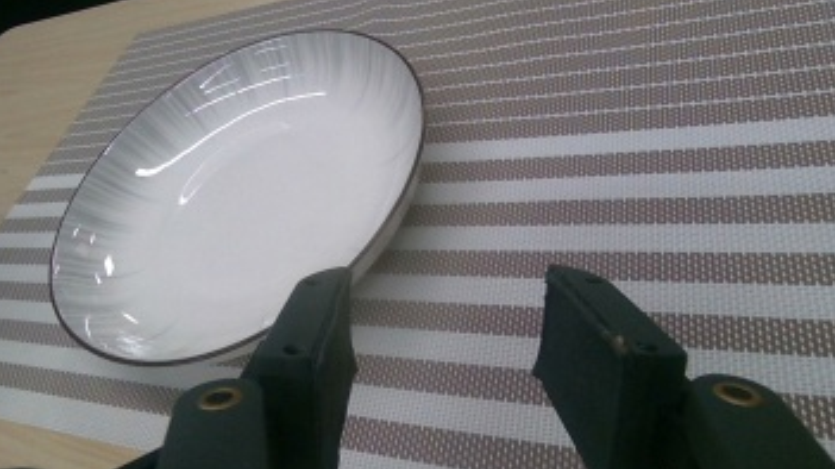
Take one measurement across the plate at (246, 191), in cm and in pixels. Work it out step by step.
Actual size ≈ 17.9 cm
Edge pixels: (58, 312), (417, 83)
Size in the image = √((417 − 58)² + (312 − 83)²) = 426 px
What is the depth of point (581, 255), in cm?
18.6
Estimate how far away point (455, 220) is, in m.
0.21
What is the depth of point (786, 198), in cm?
17.2
